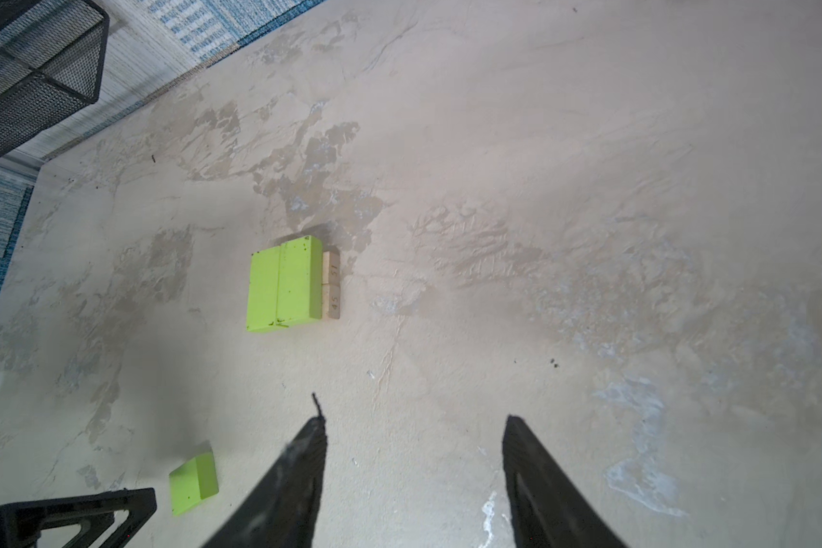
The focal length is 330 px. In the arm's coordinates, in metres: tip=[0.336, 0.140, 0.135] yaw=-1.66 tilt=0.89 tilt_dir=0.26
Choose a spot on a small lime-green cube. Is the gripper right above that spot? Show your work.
Small lime-green cube: pixel (194, 476)
Going straight down, the gripper lands at: (488, 410)
Offset right in the image ≈ -0.227 m
Offset up in the image ≈ -0.047 m
Image right, in the arm's axes = (cos(yaw), sin(yaw)) = (cos(-1.66), sin(-1.66)) = (-0.089, -0.996)
Image up, in the arm's axes = (-sin(yaw), cos(yaw)) = (0.996, -0.089)
Move = offset right × image right + offset up × image up = -0.227 × (-0.089, -0.996) + (-0.047) × (0.996, -0.089) = (-0.027, 0.230) m
New position = tip + move = (0.336, 0.140) + (-0.027, 0.230) = (0.309, 0.370) m
Length of the move = √((-0.027)² + 0.230²) = 0.232 m
Lined up (within 0.02 m)? 0.232 ≥ 0.02, so no
